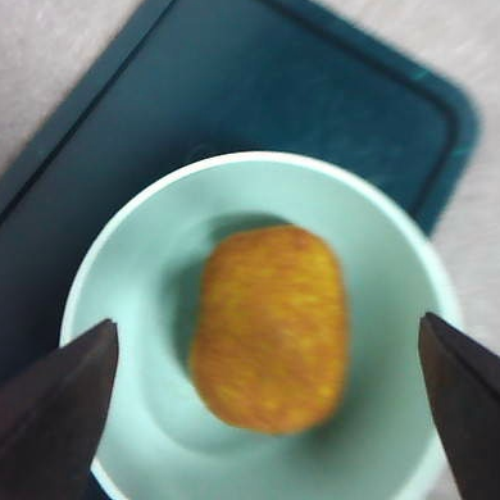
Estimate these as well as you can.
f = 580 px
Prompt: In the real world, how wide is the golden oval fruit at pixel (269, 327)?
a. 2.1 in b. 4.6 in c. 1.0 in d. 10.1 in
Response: a. 2.1 in

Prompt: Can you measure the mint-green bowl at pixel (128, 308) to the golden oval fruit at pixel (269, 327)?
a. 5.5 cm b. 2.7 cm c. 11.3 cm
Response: a. 5.5 cm

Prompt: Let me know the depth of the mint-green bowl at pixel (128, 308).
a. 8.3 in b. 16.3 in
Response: a. 8.3 in

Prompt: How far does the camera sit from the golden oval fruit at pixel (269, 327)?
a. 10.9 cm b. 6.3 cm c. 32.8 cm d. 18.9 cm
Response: d. 18.9 cm

